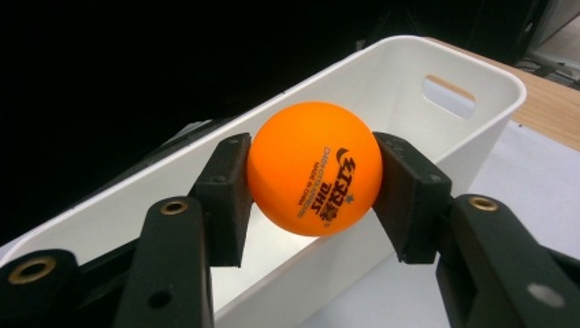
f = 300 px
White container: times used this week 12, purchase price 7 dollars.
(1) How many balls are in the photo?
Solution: There is one ball.
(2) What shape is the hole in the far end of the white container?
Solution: A rounded rectangle
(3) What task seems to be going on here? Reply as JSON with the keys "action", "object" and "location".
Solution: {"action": "holding", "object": "orange ball", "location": "above a white container"}
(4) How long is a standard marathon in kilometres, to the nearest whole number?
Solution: A standard marathon is about 42 kilometres long.
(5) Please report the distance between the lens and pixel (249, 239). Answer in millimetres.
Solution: 237 millimetres
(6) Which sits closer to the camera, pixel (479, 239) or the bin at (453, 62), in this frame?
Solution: Pixel (479, 239)
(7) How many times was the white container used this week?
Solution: The white container was used 12 times this week.
